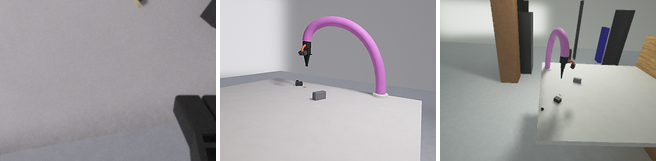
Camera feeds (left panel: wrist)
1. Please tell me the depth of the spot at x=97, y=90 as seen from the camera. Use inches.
10.8 inches
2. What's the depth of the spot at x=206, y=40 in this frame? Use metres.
0.248 metres
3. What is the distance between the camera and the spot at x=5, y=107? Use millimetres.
281 millimetres
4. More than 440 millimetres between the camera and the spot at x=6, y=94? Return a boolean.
false
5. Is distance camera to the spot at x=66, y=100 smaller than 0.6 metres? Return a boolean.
true
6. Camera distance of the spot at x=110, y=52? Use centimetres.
25.0 centimetres
